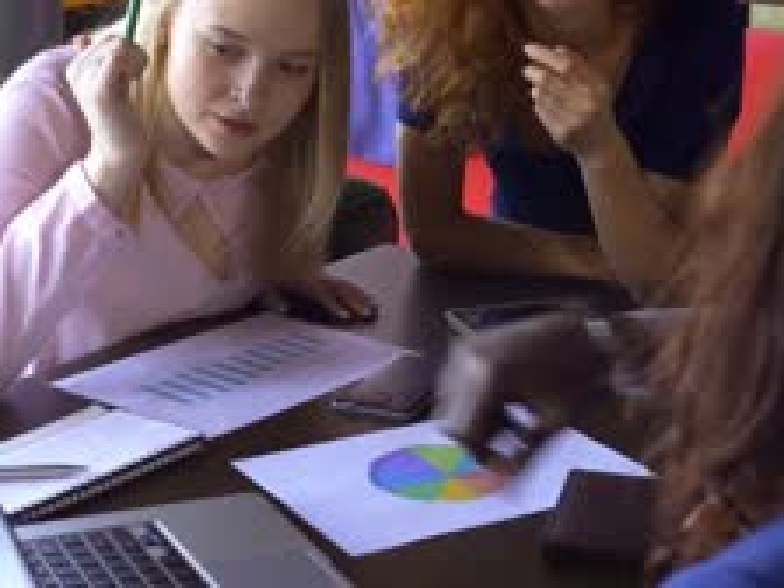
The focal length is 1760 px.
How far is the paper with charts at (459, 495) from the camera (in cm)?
130.6
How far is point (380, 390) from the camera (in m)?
1.464
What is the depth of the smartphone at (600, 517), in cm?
121.9
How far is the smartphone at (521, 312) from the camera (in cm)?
169.8
